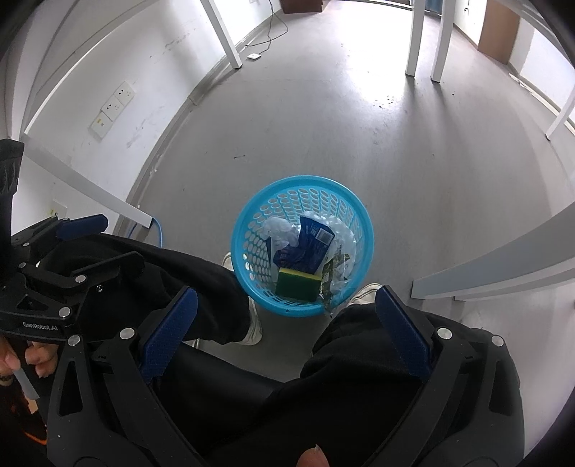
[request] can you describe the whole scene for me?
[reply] a round blue basket with some crumpled wrappers and clear plastic in it sits on a smooth grey floor. someone in dark trousers and light shoes is right by it, with gripper fingers with blue pads in the foreground. there are white walls, a power outlet and some white table legs around.
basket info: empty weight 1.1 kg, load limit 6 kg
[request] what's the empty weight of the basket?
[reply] the basket weighs 1.1 kg when empty.
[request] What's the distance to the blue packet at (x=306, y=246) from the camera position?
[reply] 444 mm
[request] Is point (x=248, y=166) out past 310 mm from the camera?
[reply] Yes
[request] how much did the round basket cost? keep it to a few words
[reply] can't tell from the photo
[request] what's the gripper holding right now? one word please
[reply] nothing
